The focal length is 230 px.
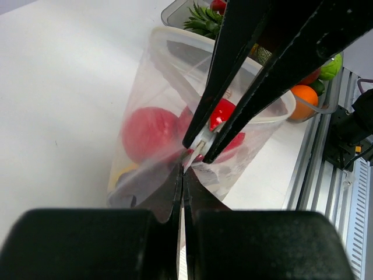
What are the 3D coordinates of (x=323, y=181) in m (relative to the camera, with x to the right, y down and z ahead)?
(0.287, 0.083, 0.474)

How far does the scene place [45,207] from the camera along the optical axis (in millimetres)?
324

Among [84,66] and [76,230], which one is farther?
[84,66]

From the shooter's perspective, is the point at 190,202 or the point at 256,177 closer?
the point at 190,202

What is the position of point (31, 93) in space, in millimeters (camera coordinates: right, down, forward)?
(-284, -88, 409)

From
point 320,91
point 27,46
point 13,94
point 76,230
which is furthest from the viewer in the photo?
point 320,91

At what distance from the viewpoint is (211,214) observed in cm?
3.5

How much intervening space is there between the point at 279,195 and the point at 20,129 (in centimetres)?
47.2

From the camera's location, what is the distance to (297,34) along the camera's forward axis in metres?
0.081

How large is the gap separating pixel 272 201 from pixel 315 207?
91 mm

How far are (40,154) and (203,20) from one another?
0.465m

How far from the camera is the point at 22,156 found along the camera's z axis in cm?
35.2

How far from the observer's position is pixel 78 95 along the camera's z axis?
1.415 feet

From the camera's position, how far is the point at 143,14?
1.998 feet

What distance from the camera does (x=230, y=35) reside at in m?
0.091

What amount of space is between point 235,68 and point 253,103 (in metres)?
0.017

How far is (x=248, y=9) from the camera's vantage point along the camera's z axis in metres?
0.084
